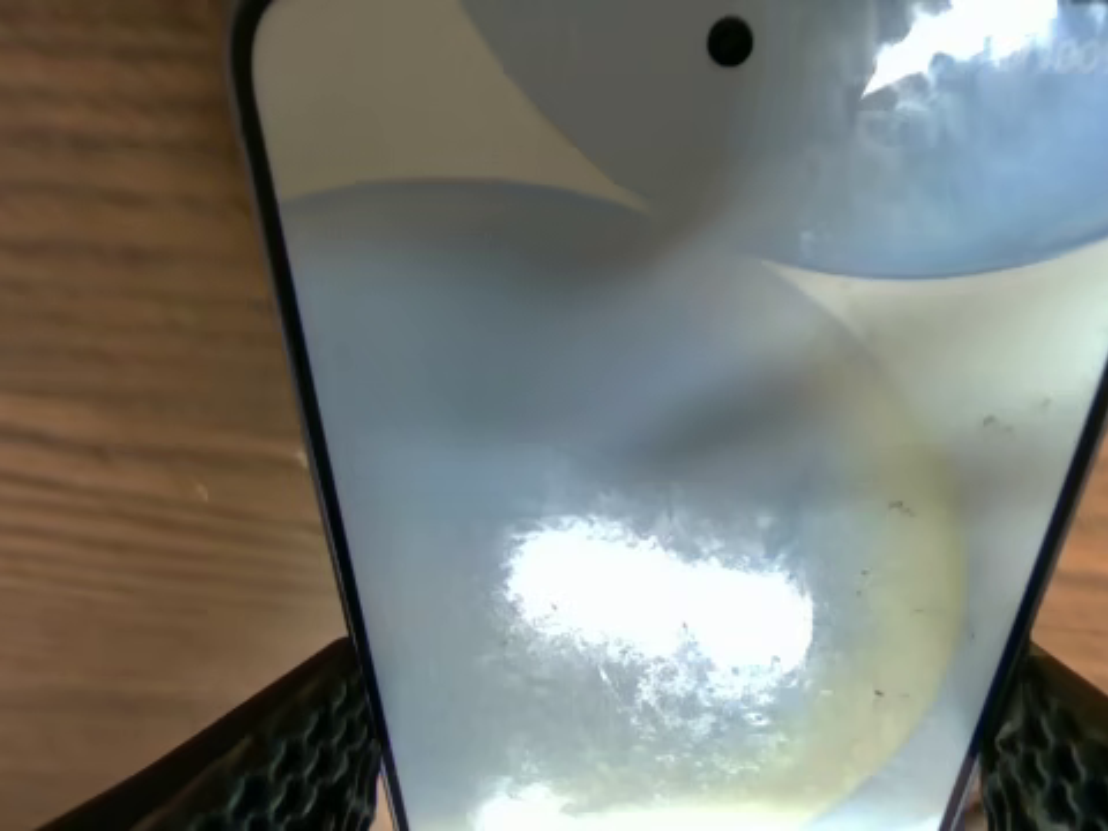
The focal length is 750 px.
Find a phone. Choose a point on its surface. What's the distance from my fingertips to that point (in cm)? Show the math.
Where the fingertips would meet: pixel (645, 682), depth ≈ 9.5 cm
Phone: pixel (721, 255), depth ≈ 6.2 cm
Ahead = object depth - fingertip depth = 6.2 - 9.5 = -3.3 cm
Right of the fingertips ≈ 0.7 cm
Down from the fingertips ≈ -4.7 cm
Total distance = sqrt(ahead^2 + right^2 + down^2) = sqrt((-3.3)^2 + 0.7^2 + (-4.7)^2) = 5.8 cm
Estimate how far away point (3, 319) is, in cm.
10.9
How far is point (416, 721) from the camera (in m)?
0.085
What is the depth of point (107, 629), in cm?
14.6
